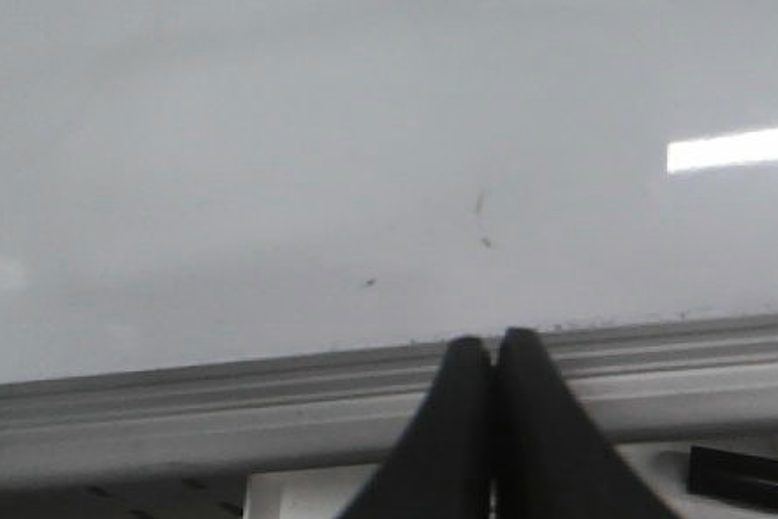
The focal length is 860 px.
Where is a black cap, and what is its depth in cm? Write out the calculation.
Pixel: (750, 481)
Edge pixels: (735, 499), (743, 454)
Apparent span = √((743 − 735)² + (499 − 454)²) = 46 px
Real span ≈ 1.5 cm
Distance = focal length × real span / apparent span = 860 × 1.5 / 46 = 28.0 cm
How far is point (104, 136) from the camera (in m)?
0.158
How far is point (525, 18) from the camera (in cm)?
14.6
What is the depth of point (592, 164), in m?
0.147
